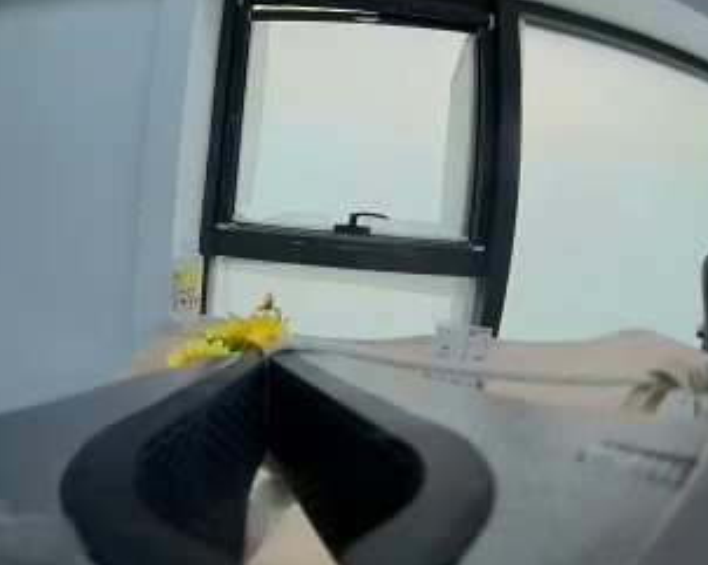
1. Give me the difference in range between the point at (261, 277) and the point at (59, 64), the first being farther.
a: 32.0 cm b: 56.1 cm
b: 56.1 cm
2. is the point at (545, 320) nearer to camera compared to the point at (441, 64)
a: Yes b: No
b: No
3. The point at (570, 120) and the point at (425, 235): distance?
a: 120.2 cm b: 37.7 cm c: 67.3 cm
c: 67.3 cm
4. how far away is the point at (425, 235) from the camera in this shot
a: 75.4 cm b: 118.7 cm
b: 118.7 cm
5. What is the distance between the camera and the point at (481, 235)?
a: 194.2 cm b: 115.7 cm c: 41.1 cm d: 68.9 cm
b: 115.7 cm
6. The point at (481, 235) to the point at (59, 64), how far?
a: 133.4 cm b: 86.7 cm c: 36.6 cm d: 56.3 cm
a: 133.4 cm
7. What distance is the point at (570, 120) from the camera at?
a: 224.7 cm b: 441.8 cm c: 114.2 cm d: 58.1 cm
c: 114.2 cm
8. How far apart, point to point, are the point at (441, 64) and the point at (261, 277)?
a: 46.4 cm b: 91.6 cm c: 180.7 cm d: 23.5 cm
b: 91.6 cm
